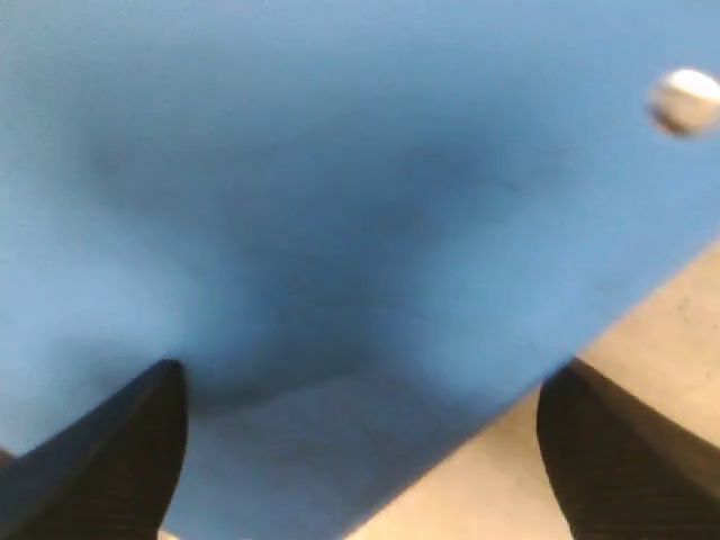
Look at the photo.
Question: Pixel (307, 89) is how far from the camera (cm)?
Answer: about 10.0 cm

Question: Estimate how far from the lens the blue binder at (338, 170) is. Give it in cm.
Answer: about 10.4 cm

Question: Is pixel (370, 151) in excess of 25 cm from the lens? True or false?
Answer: false

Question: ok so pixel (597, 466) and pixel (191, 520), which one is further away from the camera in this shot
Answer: pixel (191, 520)

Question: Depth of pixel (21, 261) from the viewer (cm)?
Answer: about 12.2 cm

